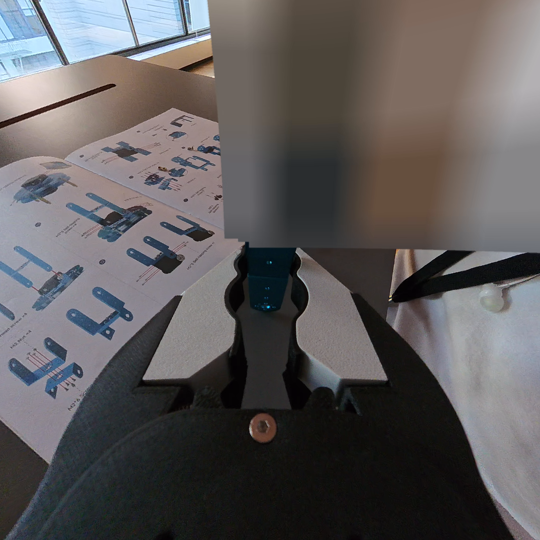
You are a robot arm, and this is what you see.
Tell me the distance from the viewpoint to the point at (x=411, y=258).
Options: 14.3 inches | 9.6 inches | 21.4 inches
9.6 inches
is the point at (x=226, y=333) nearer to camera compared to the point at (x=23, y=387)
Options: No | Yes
Yes
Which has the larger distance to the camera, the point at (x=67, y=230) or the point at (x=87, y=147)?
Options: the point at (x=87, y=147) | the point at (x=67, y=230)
the point at (x=87, y=147)
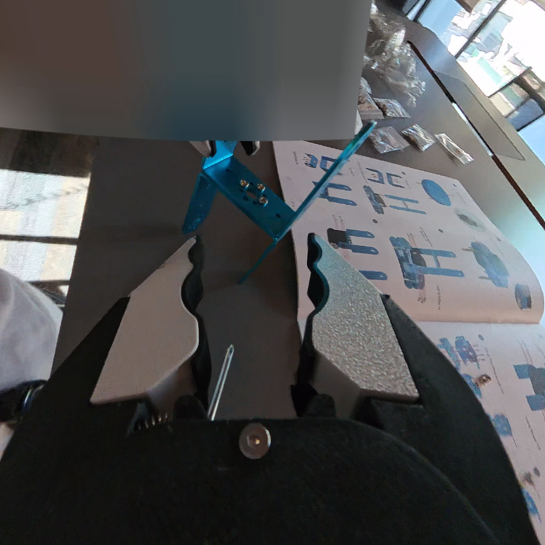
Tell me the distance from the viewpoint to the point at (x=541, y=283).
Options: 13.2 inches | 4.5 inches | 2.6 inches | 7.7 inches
13.2 inches
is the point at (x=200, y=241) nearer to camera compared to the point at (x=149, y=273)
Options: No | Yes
Yes
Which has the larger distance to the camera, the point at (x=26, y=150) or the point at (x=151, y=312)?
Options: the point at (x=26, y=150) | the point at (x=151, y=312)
the point at (x=26, y=150)
